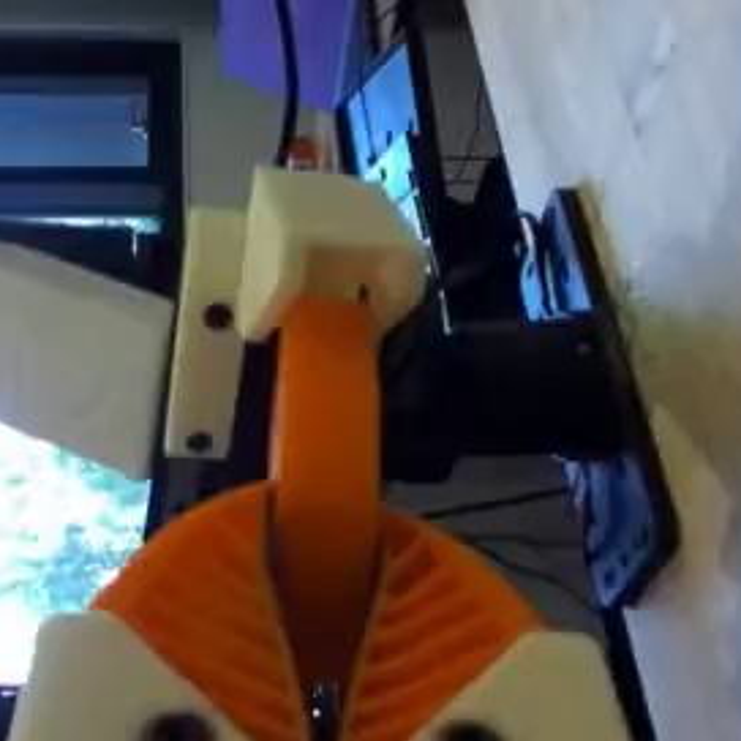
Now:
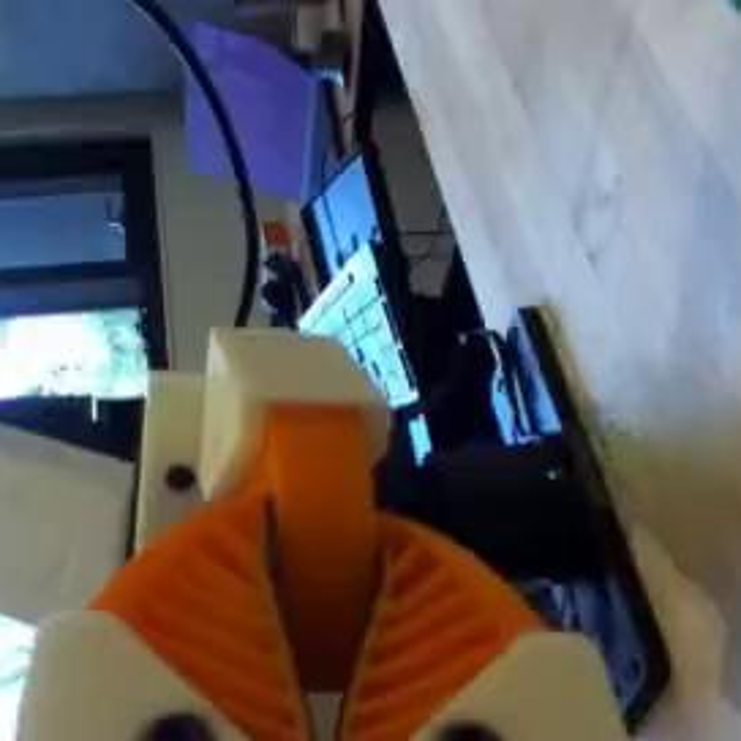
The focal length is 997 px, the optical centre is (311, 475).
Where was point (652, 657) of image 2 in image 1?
[662, 526]
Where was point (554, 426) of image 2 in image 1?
[583, 305]
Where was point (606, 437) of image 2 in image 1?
[635, 313]
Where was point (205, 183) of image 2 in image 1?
[233, 94]
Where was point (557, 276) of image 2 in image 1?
[599, 152]
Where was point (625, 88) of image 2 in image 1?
out of view
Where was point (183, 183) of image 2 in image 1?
[211, 92]
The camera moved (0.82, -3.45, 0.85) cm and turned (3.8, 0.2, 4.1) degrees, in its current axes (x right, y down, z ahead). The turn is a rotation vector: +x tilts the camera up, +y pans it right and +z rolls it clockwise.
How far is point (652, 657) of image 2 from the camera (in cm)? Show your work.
In image 1: (662, 526)
Lens distortion: small
With the camera's turn undone = (662, 526) rotated by (-3.8, -0.2, -4.1) degrees = (665, 567)
Parallax in y = 567 - 657 = -90 px
Pixels from centre = 567 - 475 = 92 px
Depth = (focal length * move down - pixels from centre * move ahead) / parallax = (997 * (-3.45) - 92 * 0.85) / (-90) = (-3439.65 - 78.2) / (-90) = -3517.85 / (-90) = 39.1 cm
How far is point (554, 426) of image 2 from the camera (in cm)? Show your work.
In image 1: (583, 305)
Lens distortion: small
With the camera's turn undone = (583, 305) rotated by (-3.8, -0.2, -4.1) degrees = (566, 354)
Parallax in y = 354 - 426 = -72 px
Pixels from centre = 354 - 475 = -121 px
Depth = (focal length * move down - pixels from centre * move ahead) / parallax = (997 * (-3.45) - (-121) * 0.85) / (-72) = (-3439.65 - (-102.85)) / (-72) = -3336.8 / (-72) = 46.3 cm
